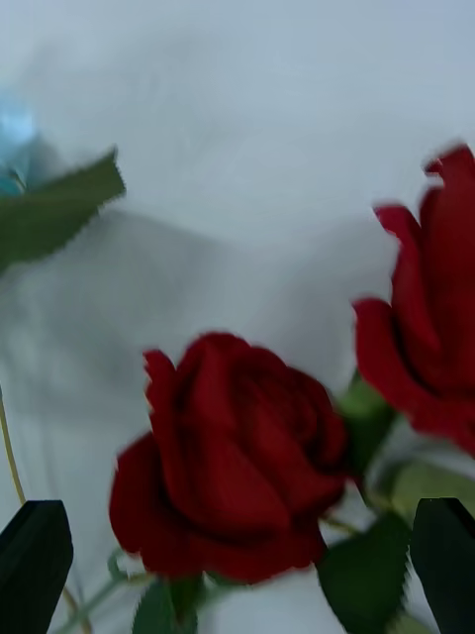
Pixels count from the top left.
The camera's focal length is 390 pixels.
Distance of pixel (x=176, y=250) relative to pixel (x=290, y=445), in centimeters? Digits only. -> 10.9
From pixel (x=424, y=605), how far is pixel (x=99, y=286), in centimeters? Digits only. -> 20.9
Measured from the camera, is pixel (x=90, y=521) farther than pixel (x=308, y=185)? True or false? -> true
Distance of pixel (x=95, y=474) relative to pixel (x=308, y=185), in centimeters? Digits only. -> 19.3
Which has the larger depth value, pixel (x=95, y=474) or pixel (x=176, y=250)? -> pixel (x=95, y=474)
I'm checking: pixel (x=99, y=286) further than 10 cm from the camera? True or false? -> true
